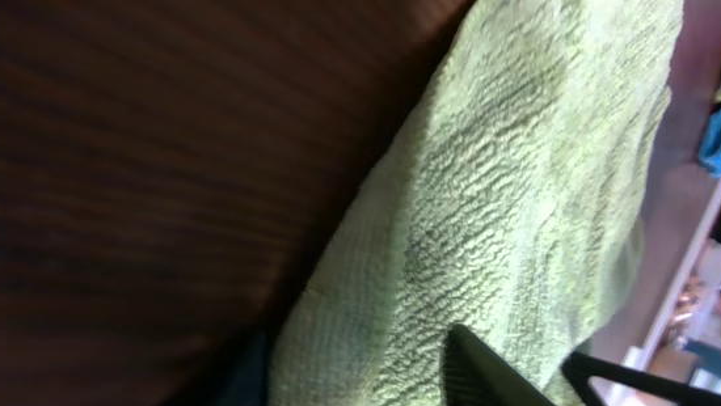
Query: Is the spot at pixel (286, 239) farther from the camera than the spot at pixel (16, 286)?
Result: yes
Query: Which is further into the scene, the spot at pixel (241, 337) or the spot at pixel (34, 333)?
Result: spot at pixel (241, 337)
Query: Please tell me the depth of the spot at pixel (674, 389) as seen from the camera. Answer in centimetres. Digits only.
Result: 22
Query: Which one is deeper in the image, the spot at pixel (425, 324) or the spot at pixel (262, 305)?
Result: spot at pixel (425, 324)
